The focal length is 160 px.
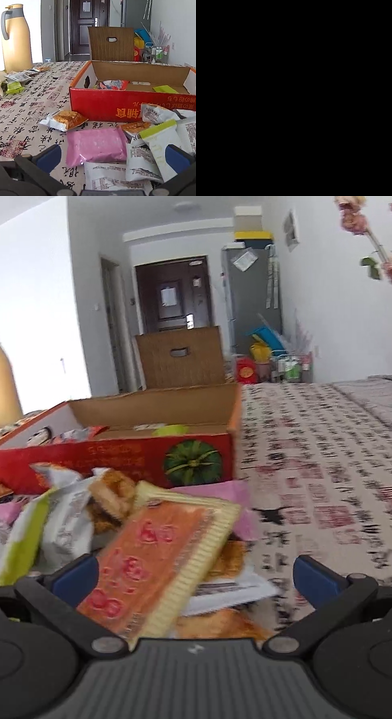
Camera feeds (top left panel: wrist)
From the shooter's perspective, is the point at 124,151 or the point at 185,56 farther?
the point at 185,56

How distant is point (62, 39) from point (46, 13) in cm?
119.4

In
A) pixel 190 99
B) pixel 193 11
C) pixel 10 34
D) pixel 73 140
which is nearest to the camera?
pixel 73 140

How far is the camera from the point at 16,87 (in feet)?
1.477

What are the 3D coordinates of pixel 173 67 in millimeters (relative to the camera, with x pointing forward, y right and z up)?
(460, 228, 95)

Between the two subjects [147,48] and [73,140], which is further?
[147,48]

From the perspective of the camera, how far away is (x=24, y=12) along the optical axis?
235.9cm

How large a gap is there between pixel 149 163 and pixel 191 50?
1614 mm

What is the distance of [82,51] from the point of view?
4743 millimetres

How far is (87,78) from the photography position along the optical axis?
417 mm

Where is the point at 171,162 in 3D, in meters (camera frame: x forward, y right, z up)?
(0.114, 0.058, -0.051)

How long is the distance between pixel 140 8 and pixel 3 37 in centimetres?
284.7

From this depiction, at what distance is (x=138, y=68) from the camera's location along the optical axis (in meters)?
0.479

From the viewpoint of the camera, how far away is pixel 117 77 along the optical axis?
1.647 feet

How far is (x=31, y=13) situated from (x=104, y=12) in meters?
2.567

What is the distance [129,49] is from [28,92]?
103.9cm

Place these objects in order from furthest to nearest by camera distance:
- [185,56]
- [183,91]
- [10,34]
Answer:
[185,56], [10,34], [183,91]

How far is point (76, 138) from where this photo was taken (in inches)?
9.58

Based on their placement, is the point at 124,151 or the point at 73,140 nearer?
the point at 124,151

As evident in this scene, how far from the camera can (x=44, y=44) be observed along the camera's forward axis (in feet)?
9.081

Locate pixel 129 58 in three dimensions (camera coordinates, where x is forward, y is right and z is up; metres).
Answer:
(1.323, 0.258, 0.335)

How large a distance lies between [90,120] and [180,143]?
7.05 inches

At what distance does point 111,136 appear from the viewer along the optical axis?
242mm
